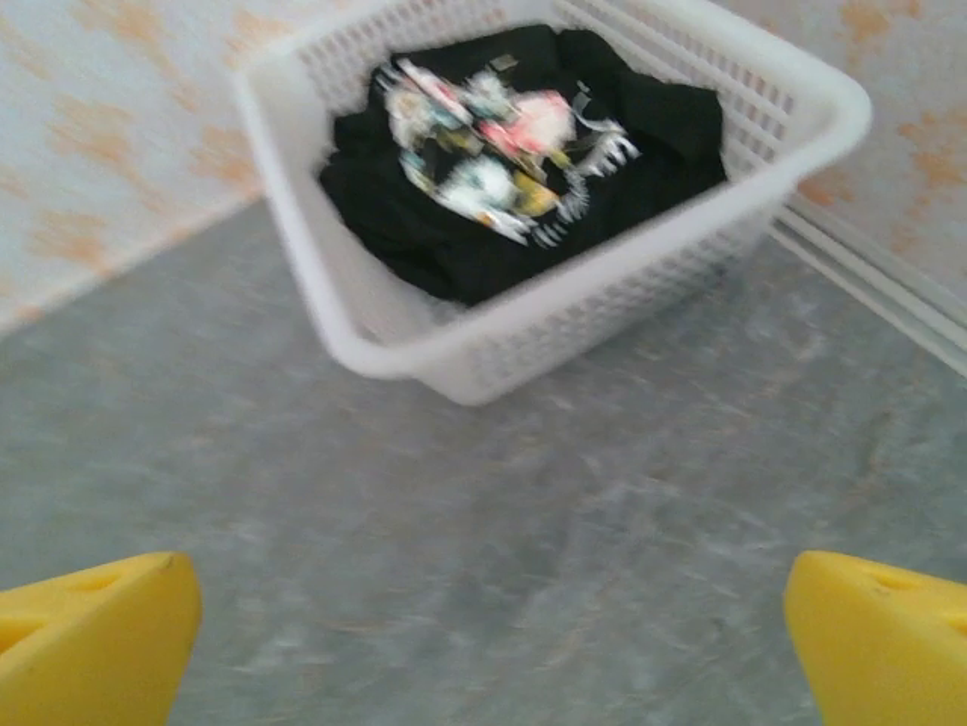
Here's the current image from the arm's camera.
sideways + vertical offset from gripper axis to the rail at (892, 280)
Right: 0.223 m; down: 0.031 m.
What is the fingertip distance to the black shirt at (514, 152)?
Roughly 0.295 m.
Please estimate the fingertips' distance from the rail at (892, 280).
Roughly 0.331 m.
